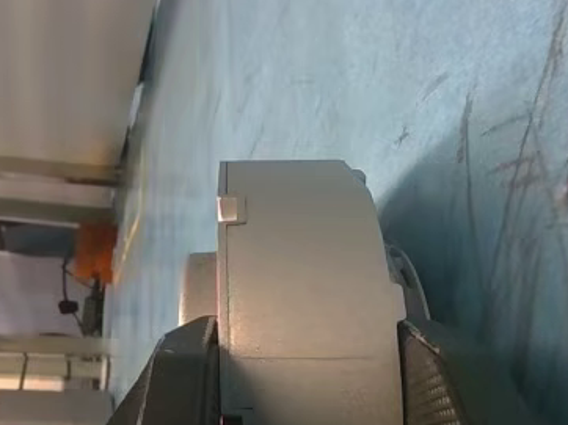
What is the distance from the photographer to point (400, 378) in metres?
0.084

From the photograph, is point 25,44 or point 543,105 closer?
point 543,105

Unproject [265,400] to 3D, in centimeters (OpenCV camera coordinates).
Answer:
(-0.2, 2.5, 8.1)

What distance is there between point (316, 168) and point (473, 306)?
0.133 ft

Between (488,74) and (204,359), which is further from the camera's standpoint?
(488,74)

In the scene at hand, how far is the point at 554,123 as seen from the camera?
4.29 inches

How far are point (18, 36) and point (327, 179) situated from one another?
2.763 feet

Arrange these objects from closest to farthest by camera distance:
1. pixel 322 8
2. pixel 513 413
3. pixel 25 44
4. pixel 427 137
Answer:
pixel 513 413, pixel 427 137, pixel 322 8, pixel 25 44

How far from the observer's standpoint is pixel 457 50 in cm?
14.1

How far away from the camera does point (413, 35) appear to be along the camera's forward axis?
0.160 metres

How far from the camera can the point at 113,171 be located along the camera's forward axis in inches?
41.09

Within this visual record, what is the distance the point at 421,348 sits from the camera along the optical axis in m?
0.080

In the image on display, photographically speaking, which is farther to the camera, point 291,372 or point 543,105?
point 543,105

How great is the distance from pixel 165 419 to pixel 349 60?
15.1 centimetres

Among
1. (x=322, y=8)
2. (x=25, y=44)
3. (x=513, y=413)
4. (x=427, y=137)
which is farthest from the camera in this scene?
(x=25, y=44)

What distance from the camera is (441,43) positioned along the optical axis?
0.147 meters

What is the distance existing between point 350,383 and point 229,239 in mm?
29

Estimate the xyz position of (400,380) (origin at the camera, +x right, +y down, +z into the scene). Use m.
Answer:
(0.016, 0.023, 0.084)

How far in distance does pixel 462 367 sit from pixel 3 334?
1.086m

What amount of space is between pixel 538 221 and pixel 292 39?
0.167 meters

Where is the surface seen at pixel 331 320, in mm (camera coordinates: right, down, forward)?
(7, 15, 87)

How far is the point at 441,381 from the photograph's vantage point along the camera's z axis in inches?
2.86

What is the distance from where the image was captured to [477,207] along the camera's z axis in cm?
12.5
